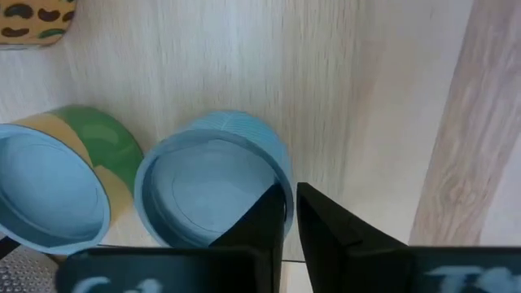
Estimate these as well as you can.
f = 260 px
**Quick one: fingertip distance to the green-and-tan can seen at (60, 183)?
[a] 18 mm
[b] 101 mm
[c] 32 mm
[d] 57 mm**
b

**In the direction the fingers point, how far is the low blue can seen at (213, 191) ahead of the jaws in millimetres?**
8 mm.

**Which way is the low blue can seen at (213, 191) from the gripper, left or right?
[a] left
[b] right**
a

